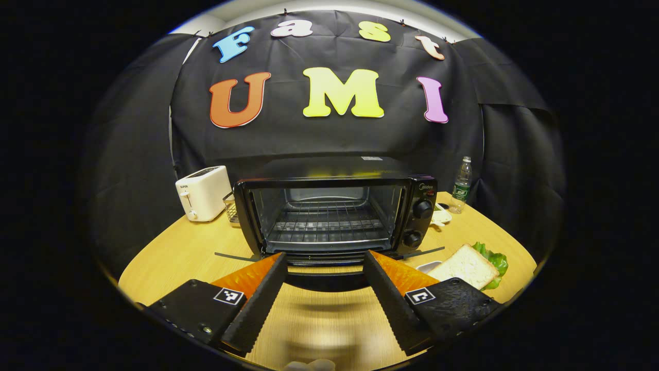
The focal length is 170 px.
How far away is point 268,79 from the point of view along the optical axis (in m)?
0.489

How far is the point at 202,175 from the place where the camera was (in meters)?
0.385

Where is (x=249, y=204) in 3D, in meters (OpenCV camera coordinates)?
(-0.119, 0.025, 0.230)

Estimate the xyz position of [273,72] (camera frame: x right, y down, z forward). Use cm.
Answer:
(-22.4, -54.7, 47.9)

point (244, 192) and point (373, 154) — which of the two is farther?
point (373, 154)

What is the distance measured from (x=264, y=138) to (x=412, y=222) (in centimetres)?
57.2

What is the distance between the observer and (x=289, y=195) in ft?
1.460

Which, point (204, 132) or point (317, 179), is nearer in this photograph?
point (317, 179)

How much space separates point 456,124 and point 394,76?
1.308 feet

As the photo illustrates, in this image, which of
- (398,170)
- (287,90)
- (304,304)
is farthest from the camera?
(287,90)

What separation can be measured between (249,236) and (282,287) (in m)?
0.114

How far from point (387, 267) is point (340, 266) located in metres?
0.184

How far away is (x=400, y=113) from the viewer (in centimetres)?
55.4

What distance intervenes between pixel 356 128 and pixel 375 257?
0.556 meters

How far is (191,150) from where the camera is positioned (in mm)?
545

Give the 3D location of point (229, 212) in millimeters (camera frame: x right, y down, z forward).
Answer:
(-269, 70, 390)

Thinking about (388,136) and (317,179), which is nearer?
(317,179)

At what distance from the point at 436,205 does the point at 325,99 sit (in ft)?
1.912

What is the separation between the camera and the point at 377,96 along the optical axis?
53.5cm

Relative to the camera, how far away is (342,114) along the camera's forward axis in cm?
55.6

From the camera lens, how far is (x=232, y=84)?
0.474m

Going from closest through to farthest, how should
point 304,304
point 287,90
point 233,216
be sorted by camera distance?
point 304,304, point 233,216, point 287,90

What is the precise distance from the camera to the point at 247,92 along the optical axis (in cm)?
50.0
